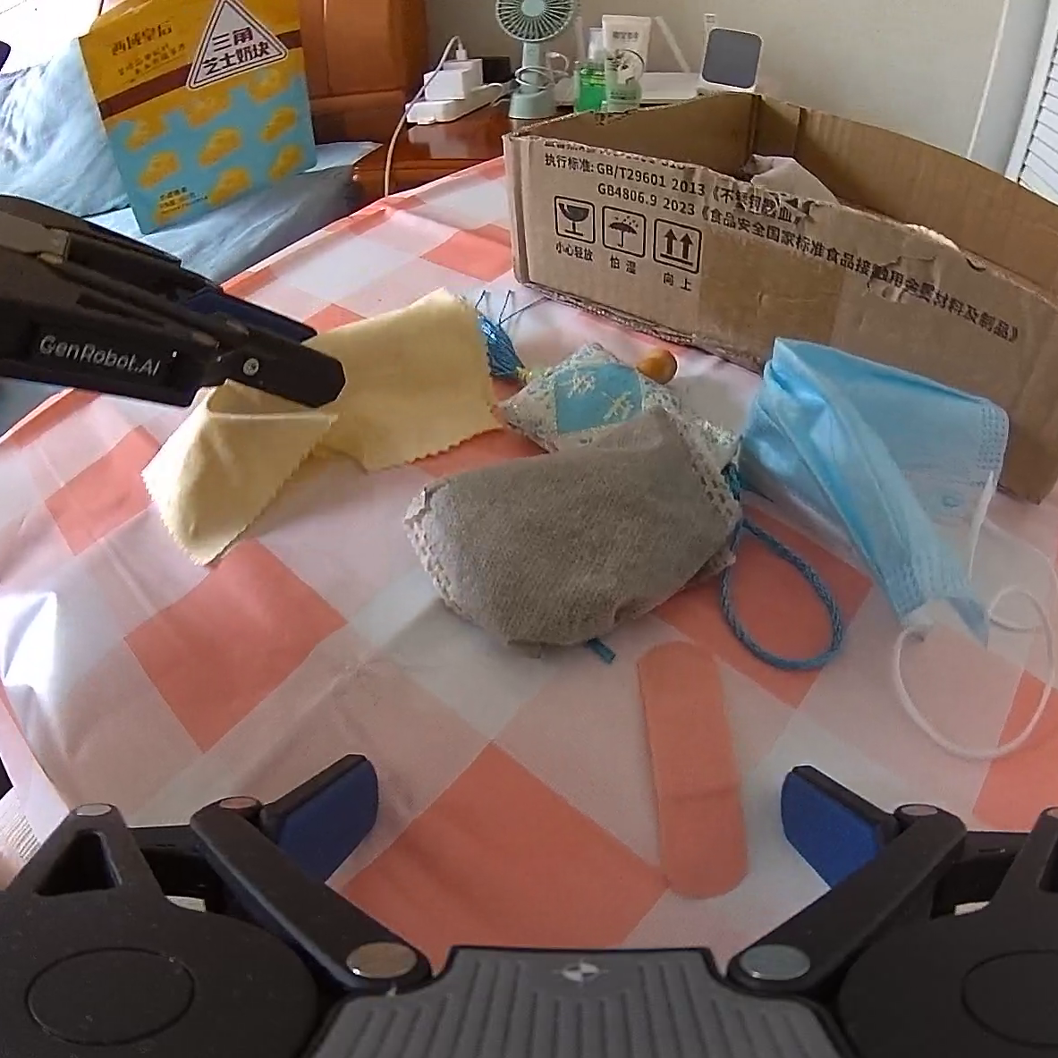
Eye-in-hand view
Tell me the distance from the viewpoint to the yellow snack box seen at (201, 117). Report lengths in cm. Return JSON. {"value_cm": 48.4}
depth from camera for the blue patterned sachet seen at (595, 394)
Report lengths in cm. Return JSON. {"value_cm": 20.6}
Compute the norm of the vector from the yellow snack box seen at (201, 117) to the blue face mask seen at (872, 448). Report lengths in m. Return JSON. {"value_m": 0.773}
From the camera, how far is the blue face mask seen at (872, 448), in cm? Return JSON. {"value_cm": 14.9}
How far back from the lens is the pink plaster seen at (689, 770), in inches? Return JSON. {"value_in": 6.1}
